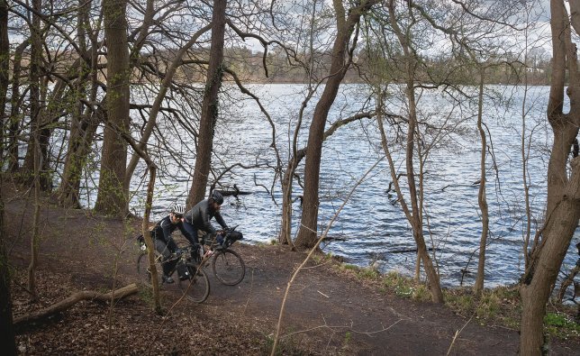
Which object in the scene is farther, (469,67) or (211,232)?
(469,67)

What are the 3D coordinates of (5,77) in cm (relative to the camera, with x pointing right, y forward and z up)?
(-321, 612, 113)

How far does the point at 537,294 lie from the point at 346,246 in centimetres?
1358

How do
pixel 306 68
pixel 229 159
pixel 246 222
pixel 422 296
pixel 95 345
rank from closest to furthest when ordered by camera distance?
pixel 95 345, pixel 422 296, pixel 306 68, pixel 246 222, pixel 229 159

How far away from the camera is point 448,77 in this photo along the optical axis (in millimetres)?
13039

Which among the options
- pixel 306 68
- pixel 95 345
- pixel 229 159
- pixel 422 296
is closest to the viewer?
pixel 95 345

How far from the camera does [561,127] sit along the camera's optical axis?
40.2ft

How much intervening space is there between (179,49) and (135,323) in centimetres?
1105

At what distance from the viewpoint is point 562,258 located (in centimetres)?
658

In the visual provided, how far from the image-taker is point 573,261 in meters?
18.1

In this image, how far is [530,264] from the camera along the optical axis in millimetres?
13359

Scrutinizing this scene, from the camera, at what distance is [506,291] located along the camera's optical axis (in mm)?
13203

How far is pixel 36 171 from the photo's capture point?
6.83 m

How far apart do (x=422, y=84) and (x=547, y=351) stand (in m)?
9.12

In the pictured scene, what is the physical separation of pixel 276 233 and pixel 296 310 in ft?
35.8

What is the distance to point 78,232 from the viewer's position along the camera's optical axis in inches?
470

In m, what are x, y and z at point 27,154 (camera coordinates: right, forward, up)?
(-8.15, 16.81, 0.73)

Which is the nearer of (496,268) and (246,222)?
(496,268)

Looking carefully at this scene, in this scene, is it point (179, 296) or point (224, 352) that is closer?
point (224, 352)

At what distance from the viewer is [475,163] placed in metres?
35.1

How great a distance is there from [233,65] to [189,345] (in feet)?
35.9

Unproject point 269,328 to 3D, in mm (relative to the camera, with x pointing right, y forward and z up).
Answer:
(-345, 9211, -2558)

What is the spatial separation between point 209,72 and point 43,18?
8880 millimetres
